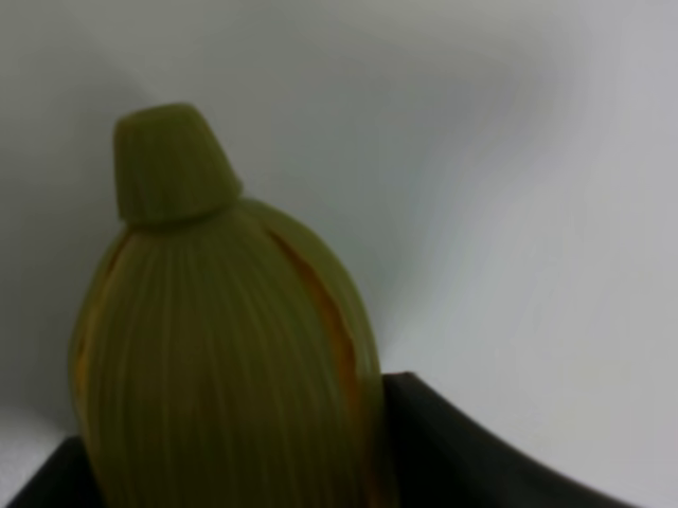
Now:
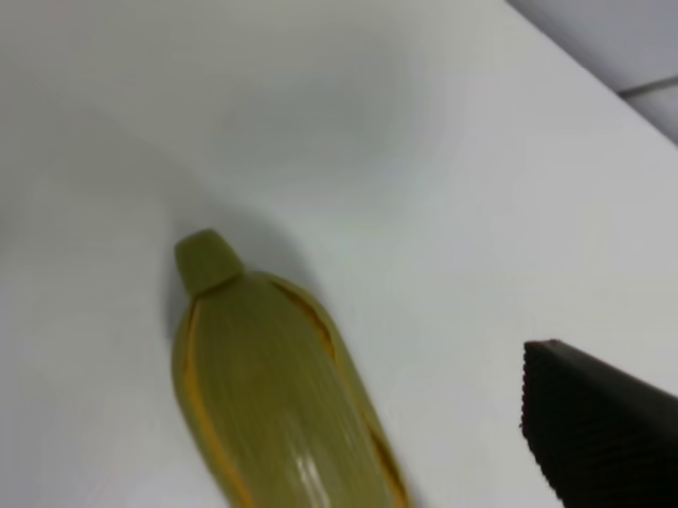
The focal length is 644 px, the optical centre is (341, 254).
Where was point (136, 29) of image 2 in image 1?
out of view
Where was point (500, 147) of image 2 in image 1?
[640, 36]
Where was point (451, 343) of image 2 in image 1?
[505, 296]
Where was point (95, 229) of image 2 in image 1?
[23, 19]
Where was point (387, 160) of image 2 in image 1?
[485, 15]
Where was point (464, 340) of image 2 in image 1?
[522, 295]
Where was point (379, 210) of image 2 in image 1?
[457, 89]
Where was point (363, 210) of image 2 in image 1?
[435, 84]
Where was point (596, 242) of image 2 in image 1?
out of view
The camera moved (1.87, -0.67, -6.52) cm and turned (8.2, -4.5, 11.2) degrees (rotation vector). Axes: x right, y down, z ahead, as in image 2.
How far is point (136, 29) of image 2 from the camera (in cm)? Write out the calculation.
Same point in image 1: out of view, so can't triangulate
Depth ≈ 19.4 cm
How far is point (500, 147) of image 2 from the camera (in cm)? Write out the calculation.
Same point in image 1: (640, 36)
Lens distortion: small
With the camera's turn undone = (640, 36) rotated by (-8.2, 4.5, -11.2) degrees = (649, 71)
Parallax in x = 649 - 500 = 149 px
Pixels from centre = 649 - 341 = 308 px
Depth = (focal length × move right - pixels from centre × move ahead) / parallax = (644 × 1.87 - 308 × (-6.52)) / 149 = (1204.28 - (-2008.16)) / 149 = 3212.44 / 149 = 21.6 cm
